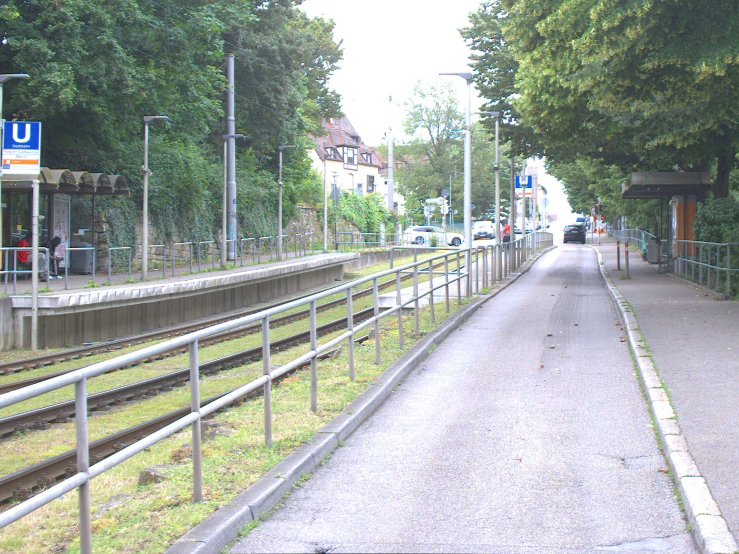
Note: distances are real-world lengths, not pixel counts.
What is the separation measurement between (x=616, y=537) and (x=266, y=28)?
44.4 m

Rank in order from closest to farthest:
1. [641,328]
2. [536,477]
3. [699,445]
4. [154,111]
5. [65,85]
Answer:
[536,477], [699,445], [641,328], [65,85], [154,111]

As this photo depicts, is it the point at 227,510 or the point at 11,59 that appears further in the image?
the point at 11,59

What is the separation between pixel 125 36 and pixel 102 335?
1030 centimetres

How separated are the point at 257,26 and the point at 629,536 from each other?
1752 inches

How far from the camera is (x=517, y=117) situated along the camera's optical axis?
4663 cm

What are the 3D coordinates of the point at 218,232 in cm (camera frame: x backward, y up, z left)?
(-5588, 157, 534)

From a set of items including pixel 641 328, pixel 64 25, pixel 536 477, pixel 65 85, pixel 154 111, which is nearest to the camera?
pixel 536 477

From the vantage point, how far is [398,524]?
865 centimetres

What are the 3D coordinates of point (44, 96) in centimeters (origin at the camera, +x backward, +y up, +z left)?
(-3861, 439, 796)

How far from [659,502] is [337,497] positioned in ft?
6.33

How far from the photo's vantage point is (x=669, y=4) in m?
19.1

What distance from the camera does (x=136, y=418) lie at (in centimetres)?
1882

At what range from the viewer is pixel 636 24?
62.2ft

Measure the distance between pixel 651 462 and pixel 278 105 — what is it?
168 ft

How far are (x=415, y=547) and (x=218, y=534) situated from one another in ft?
3.31

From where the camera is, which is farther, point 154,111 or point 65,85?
point 154,111

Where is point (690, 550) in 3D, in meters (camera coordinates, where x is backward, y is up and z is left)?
(-8.09, -1.39, -1.63)

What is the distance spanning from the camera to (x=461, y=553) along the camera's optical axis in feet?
25.7

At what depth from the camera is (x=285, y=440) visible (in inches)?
442

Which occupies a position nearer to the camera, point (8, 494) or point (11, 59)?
point (8, 494)

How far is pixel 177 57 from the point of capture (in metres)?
45.2

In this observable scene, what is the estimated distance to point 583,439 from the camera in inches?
469
